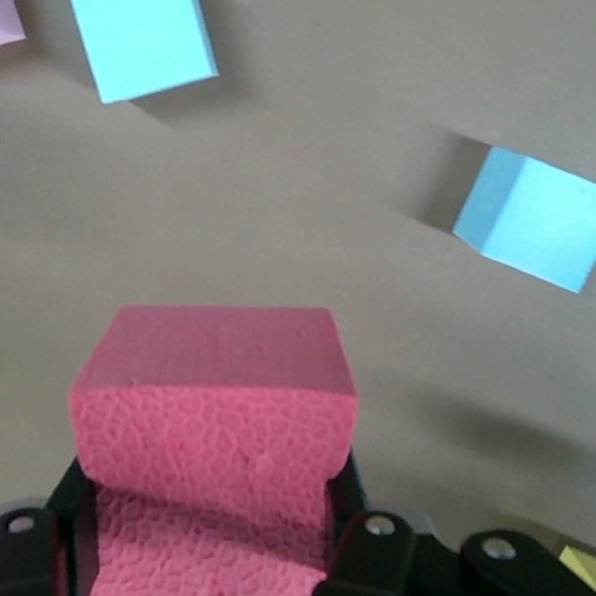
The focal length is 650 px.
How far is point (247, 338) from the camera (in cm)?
15.0
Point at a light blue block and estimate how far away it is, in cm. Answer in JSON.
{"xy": [139, 15], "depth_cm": 33.0}
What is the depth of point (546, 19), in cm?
38.4
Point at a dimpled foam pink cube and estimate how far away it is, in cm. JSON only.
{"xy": [212, 414], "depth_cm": 12.9}
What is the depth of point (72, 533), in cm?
12.2
